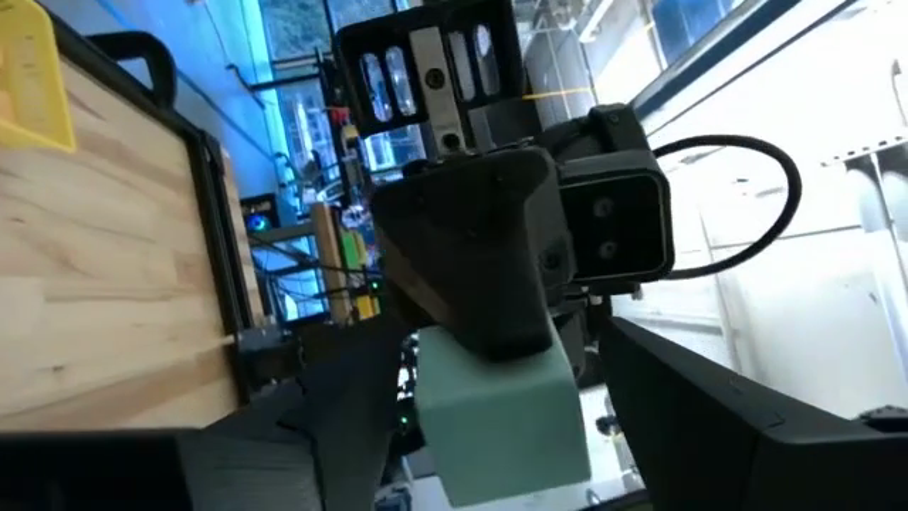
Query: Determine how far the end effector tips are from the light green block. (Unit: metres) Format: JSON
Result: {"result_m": 0.025}
